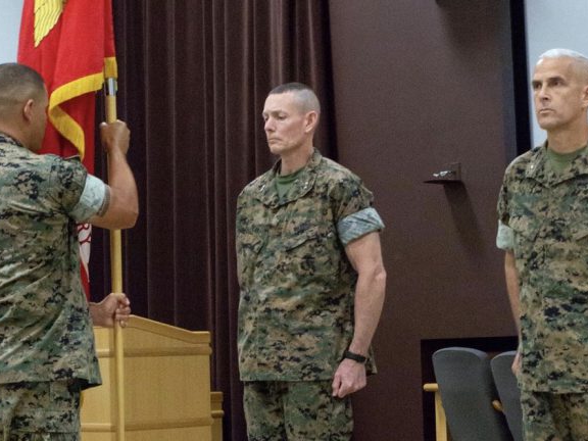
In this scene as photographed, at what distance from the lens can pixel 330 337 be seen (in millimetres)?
3252

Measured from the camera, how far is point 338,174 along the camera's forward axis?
3.36 m

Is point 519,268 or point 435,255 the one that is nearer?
point 519,268

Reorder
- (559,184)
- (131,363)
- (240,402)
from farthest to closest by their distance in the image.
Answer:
(240,402), (131,363), (559,184)

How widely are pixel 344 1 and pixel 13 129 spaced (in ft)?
10.0

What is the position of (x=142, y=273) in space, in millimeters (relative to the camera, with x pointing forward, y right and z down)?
(6620, -908, 315)

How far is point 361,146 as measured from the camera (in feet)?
18.3

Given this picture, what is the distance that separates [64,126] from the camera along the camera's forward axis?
390cm

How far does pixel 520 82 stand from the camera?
195 inches

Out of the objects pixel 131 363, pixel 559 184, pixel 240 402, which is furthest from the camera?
pixel 240 402

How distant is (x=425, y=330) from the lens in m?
5.25

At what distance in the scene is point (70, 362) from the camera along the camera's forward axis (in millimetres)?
2798

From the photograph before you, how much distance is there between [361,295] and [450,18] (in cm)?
238

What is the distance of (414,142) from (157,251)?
189 centimetres

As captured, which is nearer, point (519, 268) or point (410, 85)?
point (519, 268)

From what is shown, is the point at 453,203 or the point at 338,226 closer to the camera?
the point at 338,226

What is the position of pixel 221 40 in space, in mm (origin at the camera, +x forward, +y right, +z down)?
(6302, -417, -1029)

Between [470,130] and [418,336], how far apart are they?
1016 mm

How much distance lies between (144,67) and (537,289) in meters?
4.26

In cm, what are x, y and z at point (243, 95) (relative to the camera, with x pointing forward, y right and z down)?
(605, -28, -69)

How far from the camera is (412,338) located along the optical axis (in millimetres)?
5307

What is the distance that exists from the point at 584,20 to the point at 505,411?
184 cm

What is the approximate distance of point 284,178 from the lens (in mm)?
3452
